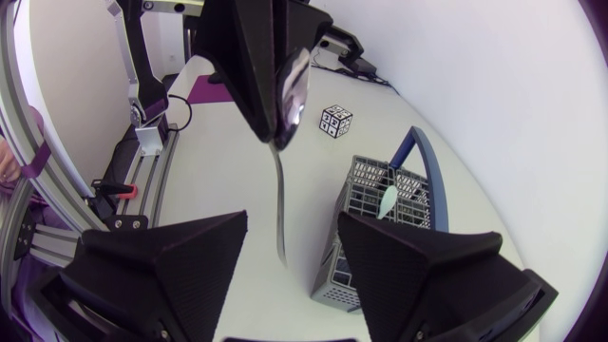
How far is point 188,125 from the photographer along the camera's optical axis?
0.55m

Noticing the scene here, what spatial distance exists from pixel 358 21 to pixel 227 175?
4.204ft

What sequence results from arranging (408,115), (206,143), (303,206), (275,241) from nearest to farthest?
(275,241)
(303,206)
(206,143)
(408,115)

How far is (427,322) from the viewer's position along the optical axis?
0.04 m

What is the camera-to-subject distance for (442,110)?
0.68m

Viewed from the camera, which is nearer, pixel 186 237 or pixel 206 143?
pixel 186 237

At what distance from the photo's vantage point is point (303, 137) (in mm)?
561

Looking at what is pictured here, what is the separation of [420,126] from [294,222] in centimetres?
62.8

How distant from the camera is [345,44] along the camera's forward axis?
14.5 cm

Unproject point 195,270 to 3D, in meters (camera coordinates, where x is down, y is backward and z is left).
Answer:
(0.038, -0.061, 0.034)

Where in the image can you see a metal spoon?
[291, 87]

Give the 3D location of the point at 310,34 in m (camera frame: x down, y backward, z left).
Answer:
(-0.069, -0.105, -0.008)

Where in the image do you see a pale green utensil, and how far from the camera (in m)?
(389, 198), 0.246 m

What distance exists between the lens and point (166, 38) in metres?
2.04

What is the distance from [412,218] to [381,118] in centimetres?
51.3

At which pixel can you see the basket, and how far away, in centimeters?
[365,201], 28.0 centimeters

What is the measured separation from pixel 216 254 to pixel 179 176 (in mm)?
401

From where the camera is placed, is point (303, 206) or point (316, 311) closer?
point (316, 311)

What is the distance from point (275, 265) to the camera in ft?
1.03

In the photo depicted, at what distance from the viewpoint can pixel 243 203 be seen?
0.39 metres
